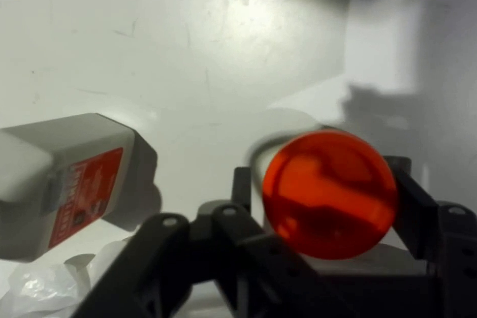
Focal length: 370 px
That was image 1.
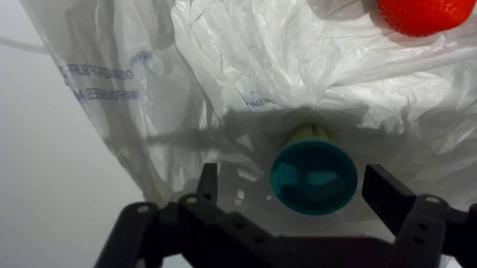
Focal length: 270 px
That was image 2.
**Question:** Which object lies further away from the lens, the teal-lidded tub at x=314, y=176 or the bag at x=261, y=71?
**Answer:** It's the bag.

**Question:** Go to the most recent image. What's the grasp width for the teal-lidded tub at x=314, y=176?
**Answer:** Looks like 51 millimeters.

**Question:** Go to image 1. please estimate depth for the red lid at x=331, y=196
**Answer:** The red lid at x=331, y=196 sits about 144 millimeters away.

